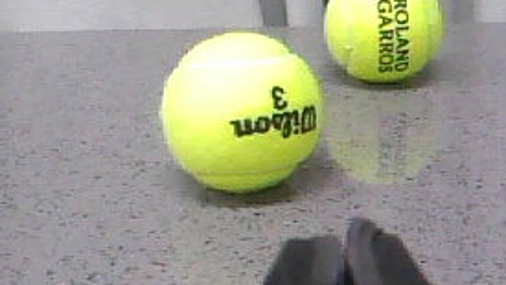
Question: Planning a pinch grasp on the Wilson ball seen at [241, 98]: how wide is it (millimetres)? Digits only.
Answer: 67

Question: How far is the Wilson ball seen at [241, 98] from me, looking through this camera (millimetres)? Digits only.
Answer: 362

